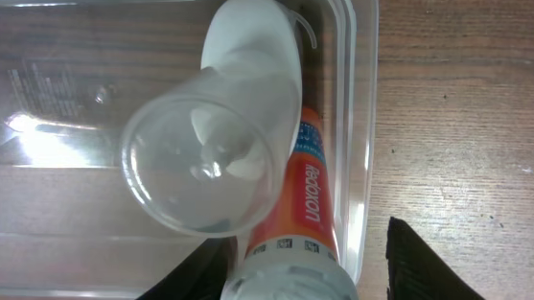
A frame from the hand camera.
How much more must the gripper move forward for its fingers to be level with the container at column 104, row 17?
The container at column 104, row 17 lies ahead of the gripper tips, along the gripper axis, by 0.130 meters.
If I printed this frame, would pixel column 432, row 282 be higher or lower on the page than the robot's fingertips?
In the frame, pixel column 432, row 282 appears lower than the robot's fingertips.
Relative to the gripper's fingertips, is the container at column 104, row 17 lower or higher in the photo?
The container at column 104, row 17 is higher in the photo.
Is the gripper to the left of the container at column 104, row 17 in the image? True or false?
false
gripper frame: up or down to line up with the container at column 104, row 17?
In gripper coordinates, the vertical direction toward the container at column 104, row 17 is up.
